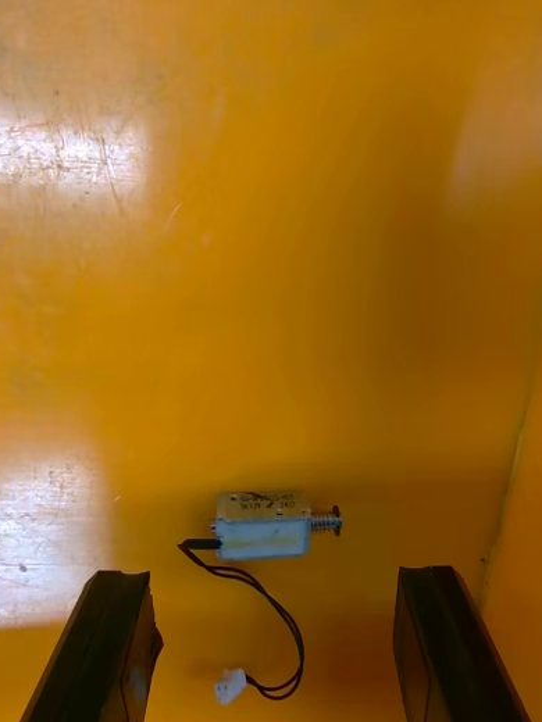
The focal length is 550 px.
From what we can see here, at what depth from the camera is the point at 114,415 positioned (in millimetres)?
121

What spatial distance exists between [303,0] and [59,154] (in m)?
0.054

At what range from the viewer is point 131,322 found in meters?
0.114

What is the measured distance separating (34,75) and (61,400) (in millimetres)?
64

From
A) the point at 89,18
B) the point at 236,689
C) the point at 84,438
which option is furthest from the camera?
the point at 236,689

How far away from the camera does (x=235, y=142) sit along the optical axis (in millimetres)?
105

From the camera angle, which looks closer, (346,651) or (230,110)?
(230,110)

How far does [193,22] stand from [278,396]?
77mm

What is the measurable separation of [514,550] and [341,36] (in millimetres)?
127

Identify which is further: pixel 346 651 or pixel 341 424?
pixel 346 651

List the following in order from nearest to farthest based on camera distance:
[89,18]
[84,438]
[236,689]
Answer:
[89,18], [84,438], [236,689]

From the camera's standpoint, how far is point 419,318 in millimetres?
121

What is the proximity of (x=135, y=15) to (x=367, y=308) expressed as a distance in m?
0.073

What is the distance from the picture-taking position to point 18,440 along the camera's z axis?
0.120 m

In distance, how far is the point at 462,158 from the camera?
4.35 inches

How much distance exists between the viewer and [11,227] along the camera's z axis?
0.346 ft

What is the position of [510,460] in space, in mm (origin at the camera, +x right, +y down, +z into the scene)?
(60, 25, 137)

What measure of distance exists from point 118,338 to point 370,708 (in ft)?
0.422

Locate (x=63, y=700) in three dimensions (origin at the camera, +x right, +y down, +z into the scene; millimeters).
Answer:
(-28, 46, 76)

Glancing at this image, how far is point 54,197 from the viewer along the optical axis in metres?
0.105

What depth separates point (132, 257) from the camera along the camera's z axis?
0.110 m

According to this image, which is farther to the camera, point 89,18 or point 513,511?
point 513,511

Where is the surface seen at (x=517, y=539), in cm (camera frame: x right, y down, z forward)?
(6.3, 4.5, 13.9)
